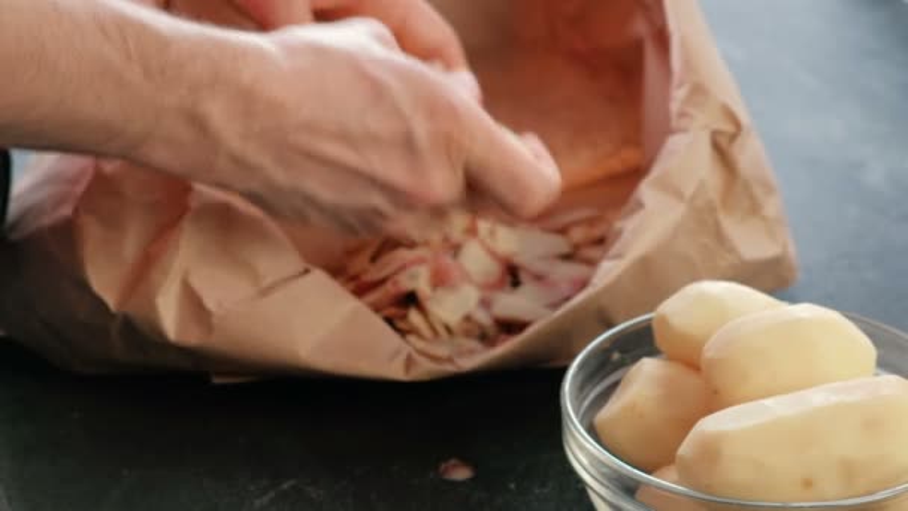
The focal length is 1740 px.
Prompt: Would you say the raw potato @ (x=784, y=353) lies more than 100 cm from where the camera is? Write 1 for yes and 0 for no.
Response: 0

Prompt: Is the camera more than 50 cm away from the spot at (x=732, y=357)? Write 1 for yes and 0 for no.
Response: 1

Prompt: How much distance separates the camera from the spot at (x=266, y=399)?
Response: 97.4 cm

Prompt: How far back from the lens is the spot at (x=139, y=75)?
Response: 78.7 cm

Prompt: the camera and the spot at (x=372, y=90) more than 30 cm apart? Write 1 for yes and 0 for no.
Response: 1

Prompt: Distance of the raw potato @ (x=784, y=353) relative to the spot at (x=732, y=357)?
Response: 2.2 cm

